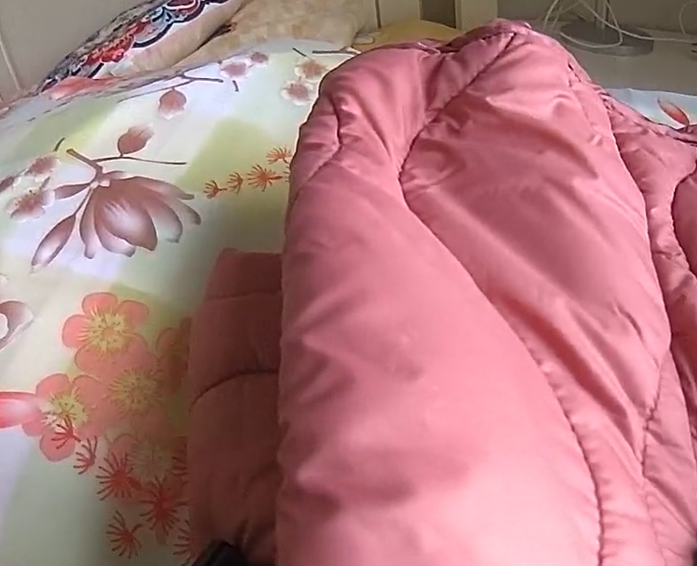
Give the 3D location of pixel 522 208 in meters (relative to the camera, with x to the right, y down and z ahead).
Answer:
(0.036, -0.016, 0.111)

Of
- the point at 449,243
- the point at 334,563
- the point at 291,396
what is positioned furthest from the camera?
the point at 449,243

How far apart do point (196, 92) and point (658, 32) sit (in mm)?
835

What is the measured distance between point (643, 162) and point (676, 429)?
8.6 cm

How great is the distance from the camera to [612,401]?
0.093m

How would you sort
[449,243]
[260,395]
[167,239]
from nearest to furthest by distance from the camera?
1. [449,243]
2. [260,395]
3. [167,239]

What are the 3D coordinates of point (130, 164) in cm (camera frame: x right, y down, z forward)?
(-10.2, -5.7, 23.5)

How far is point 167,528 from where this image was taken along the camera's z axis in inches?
5.61

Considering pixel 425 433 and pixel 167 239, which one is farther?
pixel 167 239

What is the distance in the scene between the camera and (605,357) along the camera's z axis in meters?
0.097

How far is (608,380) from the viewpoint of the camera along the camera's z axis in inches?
3.70

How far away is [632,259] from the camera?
10.8 centimetres

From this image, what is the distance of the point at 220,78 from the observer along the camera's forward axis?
0.282 metres

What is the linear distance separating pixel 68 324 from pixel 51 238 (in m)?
0.046

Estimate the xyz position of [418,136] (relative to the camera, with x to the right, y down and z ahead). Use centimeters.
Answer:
(1.6, -3.7, 13.2)

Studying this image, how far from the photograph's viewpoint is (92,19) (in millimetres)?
966

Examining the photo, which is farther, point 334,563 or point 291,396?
point 291,396

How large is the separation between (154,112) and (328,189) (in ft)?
0.621

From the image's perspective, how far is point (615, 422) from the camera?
9.2 centimetres

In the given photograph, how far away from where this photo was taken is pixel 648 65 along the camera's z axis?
26.09 inches

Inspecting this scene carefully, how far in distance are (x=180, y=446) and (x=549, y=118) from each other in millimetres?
140

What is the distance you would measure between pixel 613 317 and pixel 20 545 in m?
0.168
